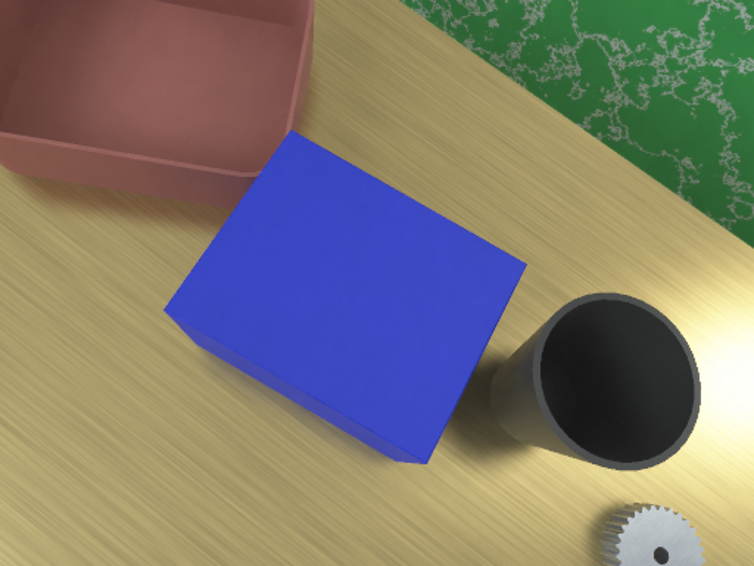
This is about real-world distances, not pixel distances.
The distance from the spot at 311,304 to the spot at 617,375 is 15.1 cm.
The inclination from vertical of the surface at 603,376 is 7°.
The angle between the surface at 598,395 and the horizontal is 83°.
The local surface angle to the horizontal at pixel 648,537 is 0°.
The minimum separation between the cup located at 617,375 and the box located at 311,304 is 1.6 cm.
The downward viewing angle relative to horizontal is 73°.
